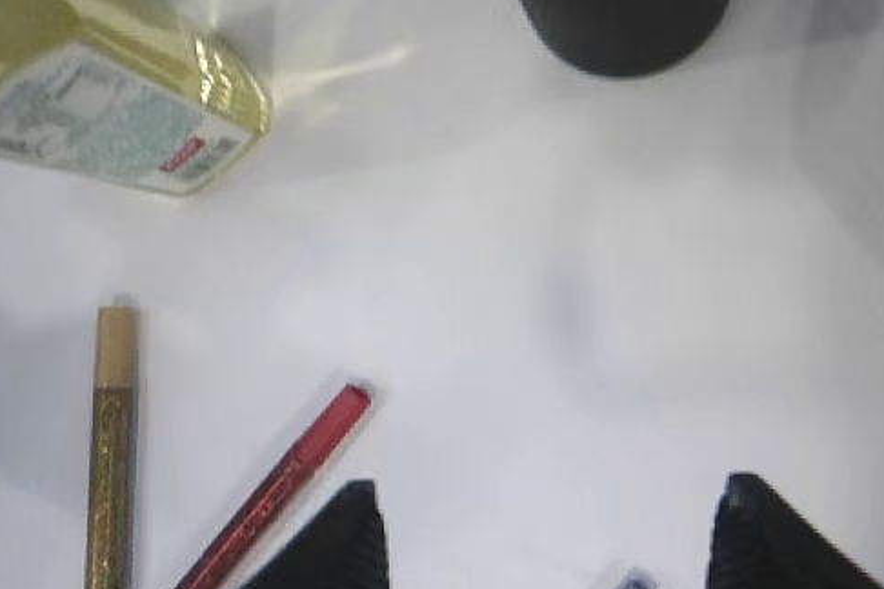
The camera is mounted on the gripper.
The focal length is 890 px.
1. I want a half-size crop that includes the yellow bottle located at (93, 80). Which half do I discard, right or left? Answer in JSON.
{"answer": "right"}
2. Relative to the gold tube, is steering to the right a move away from or toward it? Answer in JSON.
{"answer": "away from"}
3. Counting everything to the gripper's left as seen by the camera, is the yellow bottle located at (93, 80) one of the things counted? Answer in JSON.
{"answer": "yes"}
4. To slide the gold tube away from the centre of the photo, which side of it should you push on, left or right? Answer in JSON.
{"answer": "right"}
